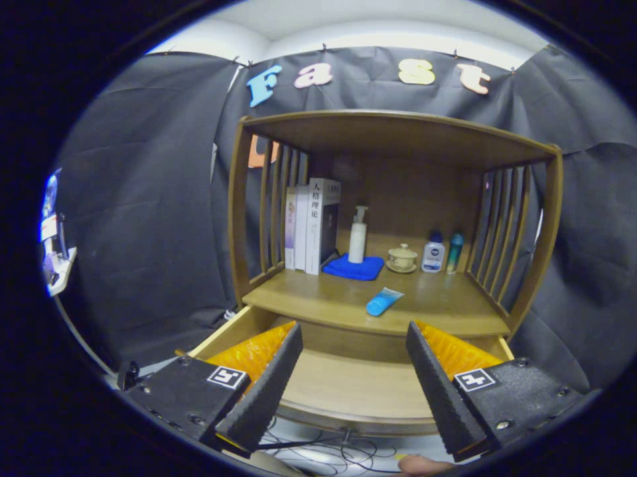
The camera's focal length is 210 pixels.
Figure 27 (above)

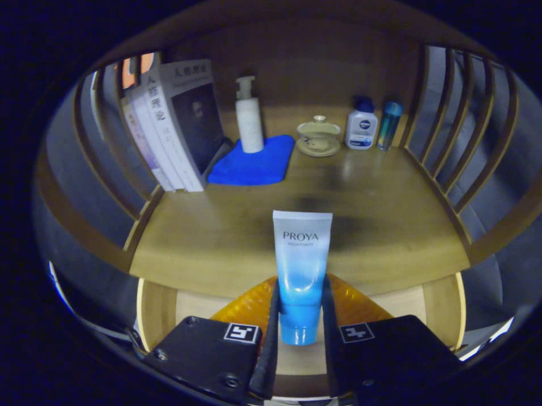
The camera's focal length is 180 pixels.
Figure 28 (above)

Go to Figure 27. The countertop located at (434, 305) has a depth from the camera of 37.1 cm.
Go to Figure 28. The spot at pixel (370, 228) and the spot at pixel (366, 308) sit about 14.1 cm from each other.
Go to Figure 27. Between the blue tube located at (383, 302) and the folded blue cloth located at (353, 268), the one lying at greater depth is the folded blue cloth.
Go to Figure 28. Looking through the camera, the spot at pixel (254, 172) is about 28.2 cm away.
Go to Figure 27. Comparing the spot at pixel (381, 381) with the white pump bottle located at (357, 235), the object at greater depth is the white pump bottle located at (357, 235).
